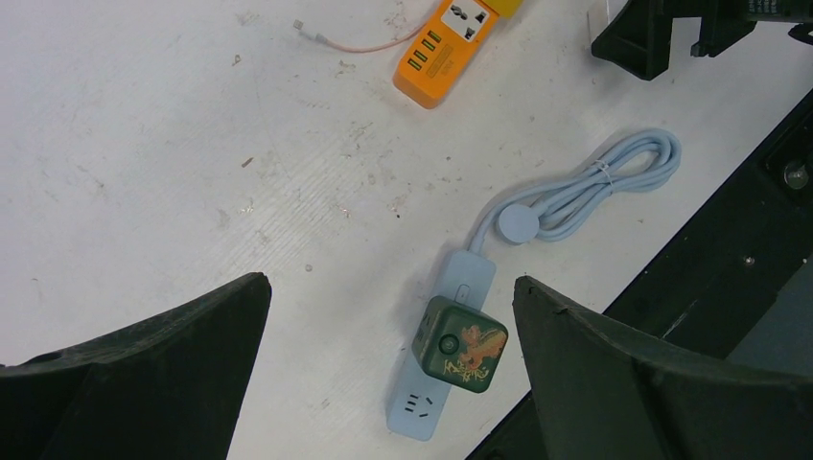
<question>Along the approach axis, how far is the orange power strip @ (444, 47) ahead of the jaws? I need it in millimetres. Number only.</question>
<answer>278</answer>
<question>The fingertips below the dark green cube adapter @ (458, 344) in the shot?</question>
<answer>no</answer>
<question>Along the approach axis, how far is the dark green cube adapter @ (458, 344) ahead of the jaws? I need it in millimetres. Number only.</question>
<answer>52</answer>
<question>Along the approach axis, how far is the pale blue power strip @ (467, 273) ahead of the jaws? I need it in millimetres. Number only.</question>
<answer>128</answer>
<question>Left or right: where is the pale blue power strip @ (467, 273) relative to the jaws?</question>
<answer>right</answer>
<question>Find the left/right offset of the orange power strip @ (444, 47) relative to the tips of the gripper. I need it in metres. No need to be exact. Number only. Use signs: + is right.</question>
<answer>0.04</answer>
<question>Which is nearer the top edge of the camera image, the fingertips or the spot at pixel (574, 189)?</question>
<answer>the spot at pixel (574, 189)</answer>
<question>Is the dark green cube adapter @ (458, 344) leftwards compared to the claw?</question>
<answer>no</answer>
